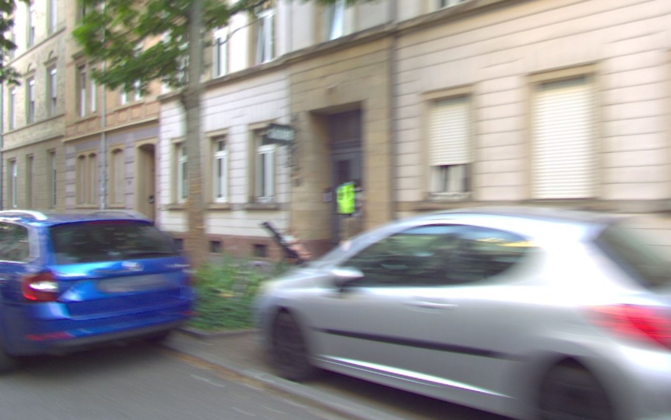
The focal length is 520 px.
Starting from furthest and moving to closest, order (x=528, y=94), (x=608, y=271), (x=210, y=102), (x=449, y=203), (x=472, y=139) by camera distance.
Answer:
(x=210, y=102)
(x=449, y=203)
(x=472, y=139)
(x=528, y=94)
(x=608, y=271)

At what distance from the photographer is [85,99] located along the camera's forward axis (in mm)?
21244

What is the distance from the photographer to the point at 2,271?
4.87m

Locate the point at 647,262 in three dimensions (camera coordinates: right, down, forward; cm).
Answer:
(180, 30, 286)

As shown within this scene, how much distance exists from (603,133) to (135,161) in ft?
50.0

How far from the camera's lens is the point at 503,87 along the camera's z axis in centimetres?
827

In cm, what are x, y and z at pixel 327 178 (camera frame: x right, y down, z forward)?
(-17, -70, 1200)

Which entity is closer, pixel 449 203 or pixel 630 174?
pixel 630 174

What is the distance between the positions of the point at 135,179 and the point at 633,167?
15580mm

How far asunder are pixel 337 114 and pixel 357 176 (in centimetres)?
147

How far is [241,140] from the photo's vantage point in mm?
13614

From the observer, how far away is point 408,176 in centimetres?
967

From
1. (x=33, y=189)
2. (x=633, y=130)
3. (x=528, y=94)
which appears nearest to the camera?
(x=633, y=130)

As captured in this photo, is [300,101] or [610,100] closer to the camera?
[610,100]

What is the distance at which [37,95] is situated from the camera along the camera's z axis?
2544 cm

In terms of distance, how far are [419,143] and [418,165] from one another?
0.39 metres

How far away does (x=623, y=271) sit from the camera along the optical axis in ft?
9.28

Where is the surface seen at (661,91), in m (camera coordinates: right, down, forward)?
(4.36, -1.54, 6.59)

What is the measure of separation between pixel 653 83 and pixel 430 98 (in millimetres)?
3698

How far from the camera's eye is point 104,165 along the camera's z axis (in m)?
19.8

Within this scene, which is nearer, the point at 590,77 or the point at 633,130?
the point at 633,130

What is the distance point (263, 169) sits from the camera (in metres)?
13.7

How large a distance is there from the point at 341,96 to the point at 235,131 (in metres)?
4.02
